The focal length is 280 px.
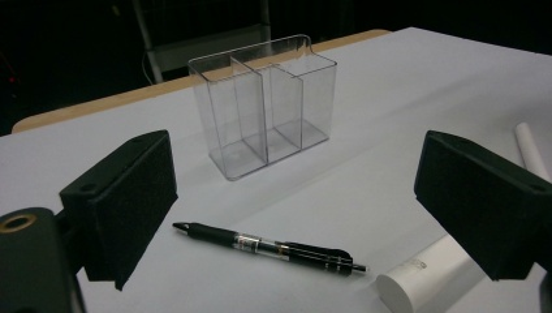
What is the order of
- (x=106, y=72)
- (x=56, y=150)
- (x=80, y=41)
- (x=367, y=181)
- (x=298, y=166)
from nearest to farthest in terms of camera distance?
(x=367, y=181) → (x=298, y=166) → (x=56, y=150) → (x=80, y=41) → (x=106, y=72)

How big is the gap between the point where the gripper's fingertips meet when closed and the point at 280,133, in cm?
16.8

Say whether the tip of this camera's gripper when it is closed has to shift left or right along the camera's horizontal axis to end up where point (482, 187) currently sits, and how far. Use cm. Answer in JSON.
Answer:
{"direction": "right", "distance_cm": 4.2}

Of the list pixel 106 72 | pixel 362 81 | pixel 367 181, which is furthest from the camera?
pixel 106 72

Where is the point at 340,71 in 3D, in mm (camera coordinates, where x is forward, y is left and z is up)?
(481, -110, 146)

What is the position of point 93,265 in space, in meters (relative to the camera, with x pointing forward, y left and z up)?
(0.065, 0.042, -0.025)

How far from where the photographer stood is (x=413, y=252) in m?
0.206

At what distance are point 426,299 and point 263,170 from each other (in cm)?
17.5

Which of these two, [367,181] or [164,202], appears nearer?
[164,202]

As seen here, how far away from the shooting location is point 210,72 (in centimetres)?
26.6

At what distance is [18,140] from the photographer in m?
0.359

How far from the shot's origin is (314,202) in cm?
24.9

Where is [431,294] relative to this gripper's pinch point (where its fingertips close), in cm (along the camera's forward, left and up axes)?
(5.3, -8.2, -7.9)

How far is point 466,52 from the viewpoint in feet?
1.691

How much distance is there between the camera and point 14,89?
158.2 centimetres

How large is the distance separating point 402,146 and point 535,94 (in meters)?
0.235

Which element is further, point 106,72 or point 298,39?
point 106,72

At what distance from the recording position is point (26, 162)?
0.321 meters

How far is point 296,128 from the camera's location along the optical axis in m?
0.286

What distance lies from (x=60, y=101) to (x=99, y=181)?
2133 mm

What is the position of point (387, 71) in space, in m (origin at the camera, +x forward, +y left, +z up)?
(0.470, -0.186, 0.143)

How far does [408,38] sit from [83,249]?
27.33 inches

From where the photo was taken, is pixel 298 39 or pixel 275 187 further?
pixel 298 39

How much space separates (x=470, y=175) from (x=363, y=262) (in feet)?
0.481

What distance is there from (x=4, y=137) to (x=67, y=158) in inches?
4.91

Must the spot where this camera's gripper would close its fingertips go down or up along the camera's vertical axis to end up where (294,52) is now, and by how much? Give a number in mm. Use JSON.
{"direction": "up", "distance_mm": 114}

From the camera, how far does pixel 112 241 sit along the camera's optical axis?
0.065 metres
